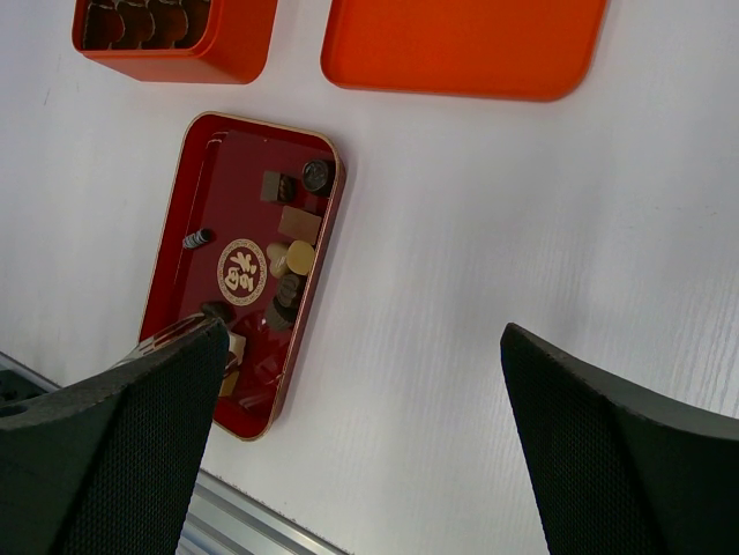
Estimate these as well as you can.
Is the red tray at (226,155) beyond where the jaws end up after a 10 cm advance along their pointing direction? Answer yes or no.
Yes
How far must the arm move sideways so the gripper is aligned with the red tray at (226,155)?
Left: 0.122 m
